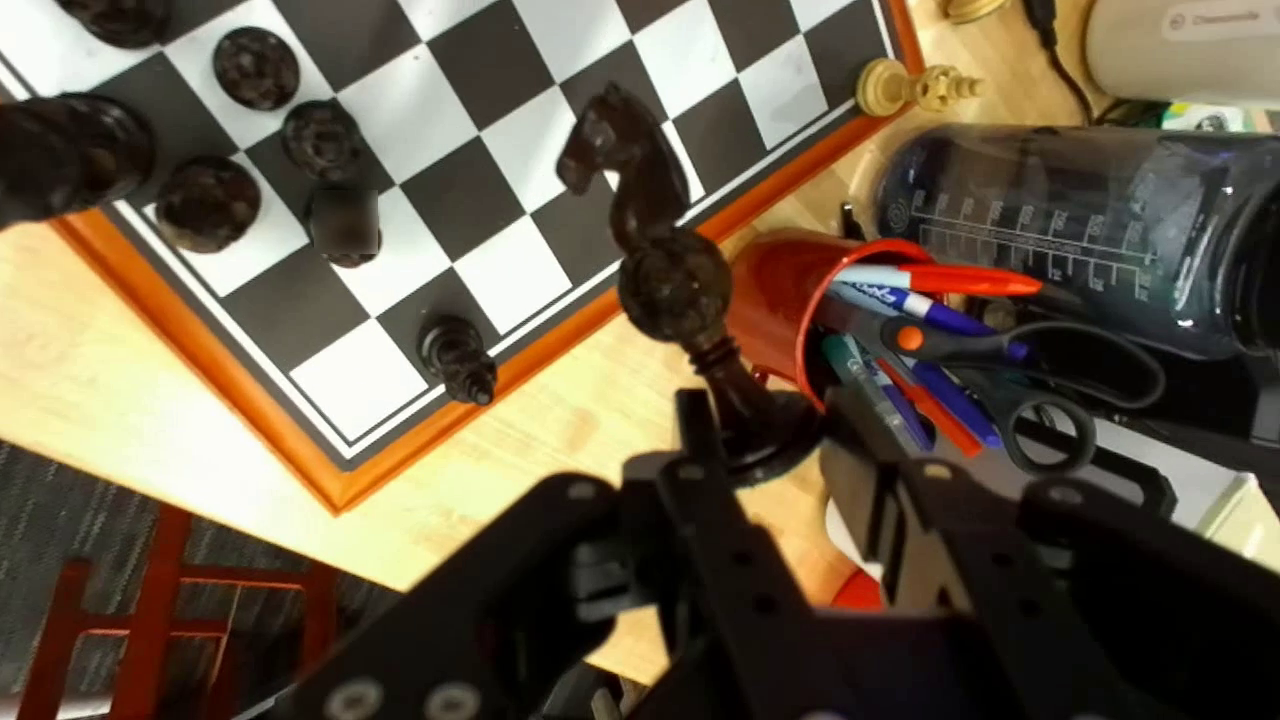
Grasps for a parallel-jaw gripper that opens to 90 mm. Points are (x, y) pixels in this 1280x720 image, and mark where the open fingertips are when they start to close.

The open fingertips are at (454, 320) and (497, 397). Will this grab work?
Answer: Yes

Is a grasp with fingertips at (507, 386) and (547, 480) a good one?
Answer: No

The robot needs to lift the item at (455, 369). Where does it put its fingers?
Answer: [[443, 324], [482, 408]]

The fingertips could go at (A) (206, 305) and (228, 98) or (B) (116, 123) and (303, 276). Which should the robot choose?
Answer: A

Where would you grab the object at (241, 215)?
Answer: [[213, 276], [219, 129]]

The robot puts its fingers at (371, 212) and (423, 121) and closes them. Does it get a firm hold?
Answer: No

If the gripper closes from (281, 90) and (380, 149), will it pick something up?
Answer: Yes

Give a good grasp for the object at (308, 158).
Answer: [[252, 154], [385, 124]]

